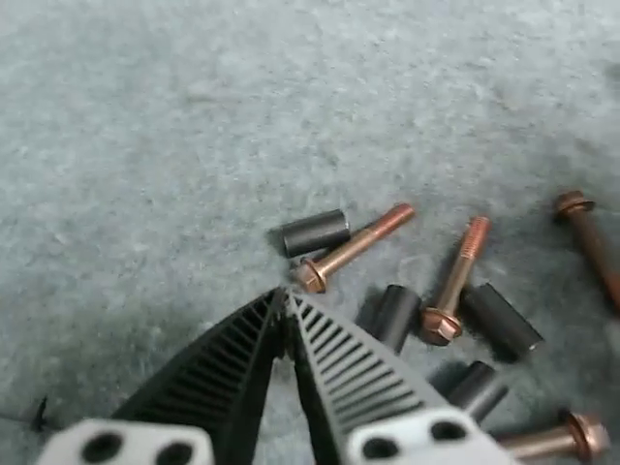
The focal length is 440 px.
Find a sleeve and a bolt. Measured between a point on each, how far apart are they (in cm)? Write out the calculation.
Sleeve: at (316, 233), depth ≈ 21.6 cm
Bolt: at (353, 247), depth ≈ 21.6 cm
Offset across the image ≈ 1.9 cm
Depth offset = 21.6 − 21.6 = 0.0 cm
Total distance = √(offset across the image² + depth offset²) = √(1.9² + 0.0²) = 1.9 cm
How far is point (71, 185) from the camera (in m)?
0.26
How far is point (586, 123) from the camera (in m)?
0.26
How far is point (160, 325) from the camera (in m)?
0.21
